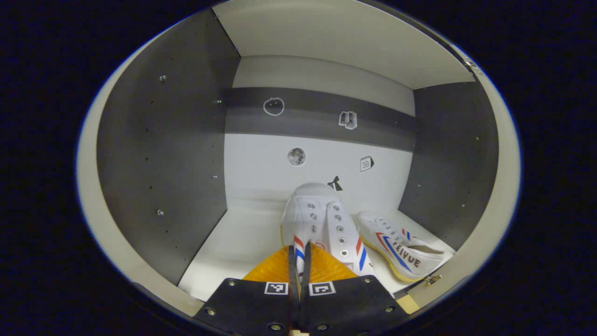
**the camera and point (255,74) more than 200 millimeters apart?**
yep

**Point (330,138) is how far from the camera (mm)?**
358

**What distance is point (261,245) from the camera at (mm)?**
256

